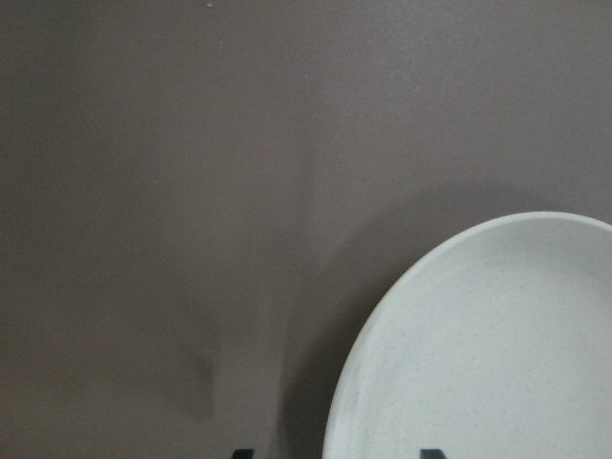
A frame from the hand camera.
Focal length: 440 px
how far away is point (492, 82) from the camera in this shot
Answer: 21.5 centimetres
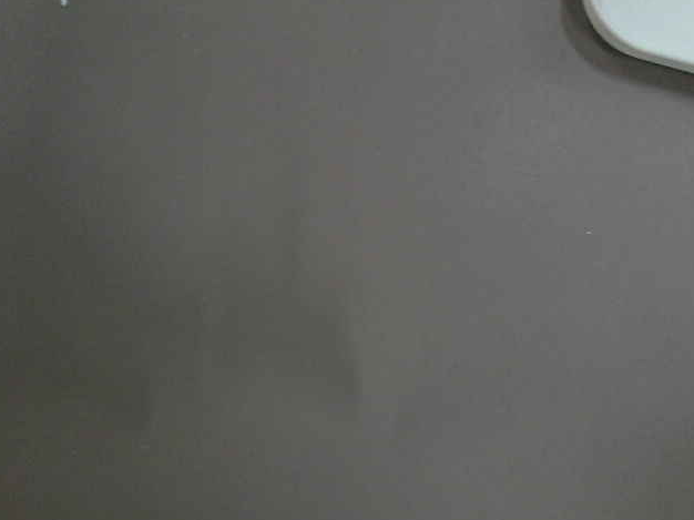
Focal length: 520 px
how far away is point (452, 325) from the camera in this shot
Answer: 24.4 centimetres
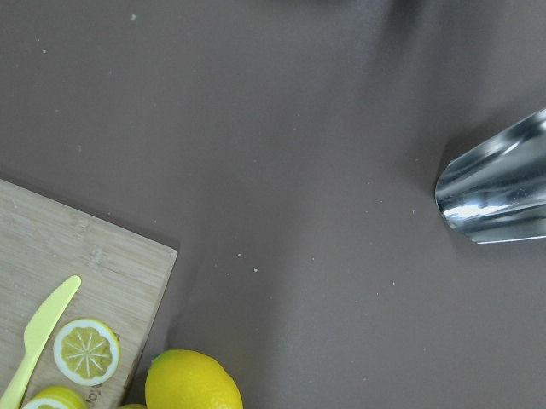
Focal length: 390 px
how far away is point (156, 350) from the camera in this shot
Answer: 35.5 centimetres
